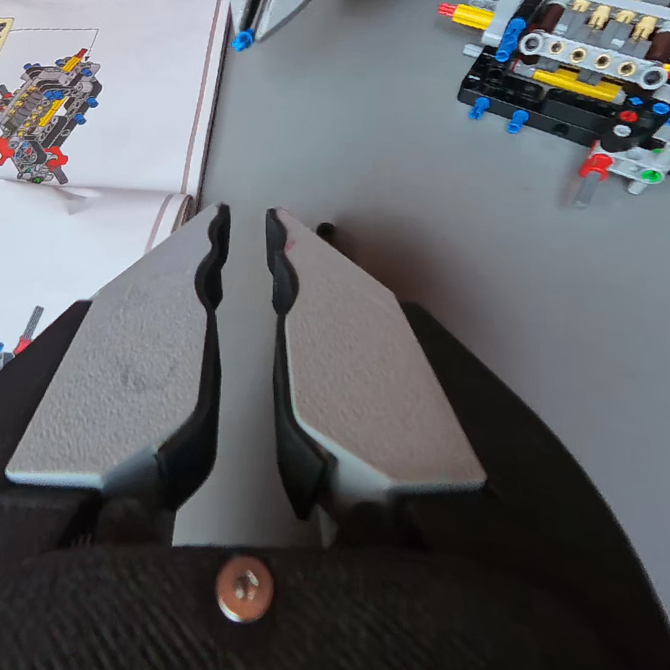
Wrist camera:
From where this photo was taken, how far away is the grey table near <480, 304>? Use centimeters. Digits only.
18.3

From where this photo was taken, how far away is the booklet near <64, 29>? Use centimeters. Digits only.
20.5

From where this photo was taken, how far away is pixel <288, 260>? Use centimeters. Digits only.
10.4

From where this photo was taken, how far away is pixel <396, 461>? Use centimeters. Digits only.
7.3

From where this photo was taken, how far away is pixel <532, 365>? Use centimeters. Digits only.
17.8

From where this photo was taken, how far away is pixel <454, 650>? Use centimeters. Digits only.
5.4

